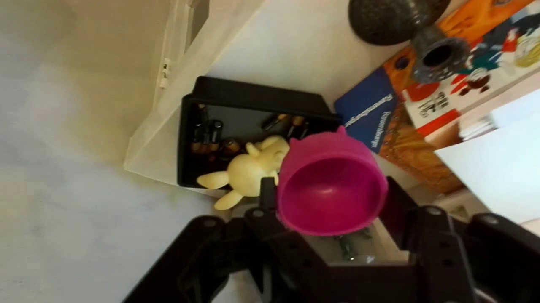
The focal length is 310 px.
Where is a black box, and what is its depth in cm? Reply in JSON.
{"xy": [261, 97], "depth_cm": 31.7}
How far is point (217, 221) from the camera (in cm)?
11.6
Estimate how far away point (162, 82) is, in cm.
54.8
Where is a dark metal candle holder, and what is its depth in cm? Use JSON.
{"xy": [436, 54], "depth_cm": 23.8}
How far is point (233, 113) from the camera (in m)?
0.373
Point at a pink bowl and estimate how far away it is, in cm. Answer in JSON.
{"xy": [330, 198], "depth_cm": 18.1}
